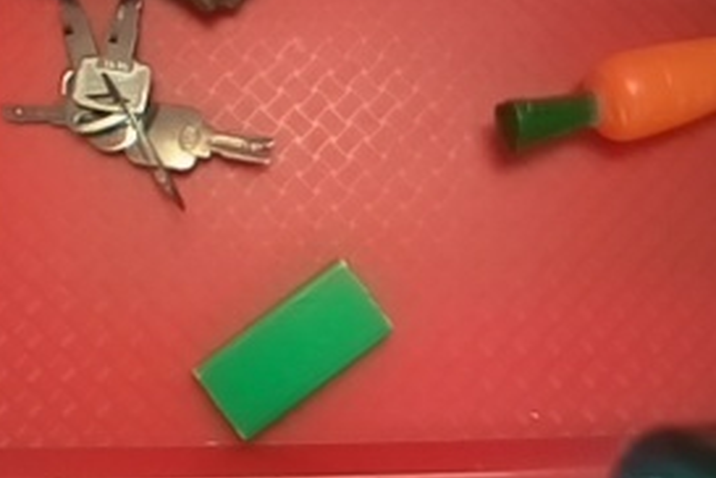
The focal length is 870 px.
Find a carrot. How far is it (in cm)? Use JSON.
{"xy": [670, 87], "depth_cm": 28.7}
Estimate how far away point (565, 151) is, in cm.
30.1
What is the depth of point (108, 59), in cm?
28.9
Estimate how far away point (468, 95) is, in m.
0.30
